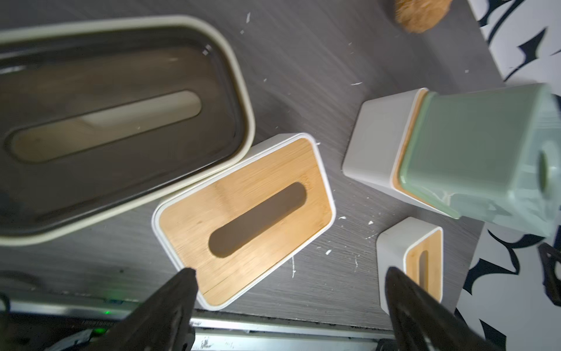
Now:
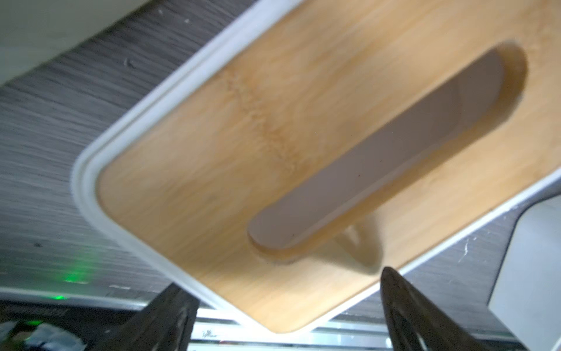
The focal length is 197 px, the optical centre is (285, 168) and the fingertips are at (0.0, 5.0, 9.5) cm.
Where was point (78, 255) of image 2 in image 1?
[142, 277]
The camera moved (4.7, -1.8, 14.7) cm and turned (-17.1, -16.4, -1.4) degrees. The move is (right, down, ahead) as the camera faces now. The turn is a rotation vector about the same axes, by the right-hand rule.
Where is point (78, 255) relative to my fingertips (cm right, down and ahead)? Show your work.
Match in image 1: (142, 277)
Lens distortion: small
Without the rotation = (142, 277) rotated by (17.1, 16.4, 1.4) degrees = (223, 198)
Parallax in x = 223 − 78 = 145 px
Pixels from centre = 223 − 285 = -62 px
Depth = (focal length × move right − pixels from centre × move ahead) / parallax = (197 × 4.7 − (-62) × 14.7) / 145 = (925.9 − (-911.4)) / 145 = 1837.3 / 145 = 12.7 cm
Right of the camera ≈ -13.4 cm
Down from the camera ≈ 5.3 cm
Offset = (right, down, depth) − fingertips = (-13.4, 5.3, 12.7) − (0.0, 5.0, 9.5) = (-13.4, 0.3, 3.2) cm
Would closing now pinch that exact spot? no
